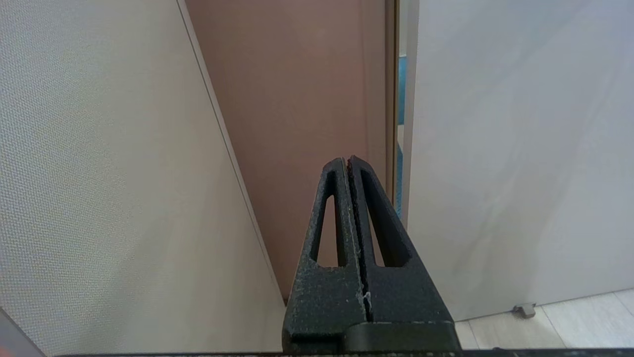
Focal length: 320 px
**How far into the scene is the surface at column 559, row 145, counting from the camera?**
approx. 521 mm

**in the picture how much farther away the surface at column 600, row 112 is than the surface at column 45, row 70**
approx. 301 mm

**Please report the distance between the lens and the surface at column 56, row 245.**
approx. 182 mm

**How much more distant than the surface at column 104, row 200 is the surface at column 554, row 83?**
approx. 234 mm

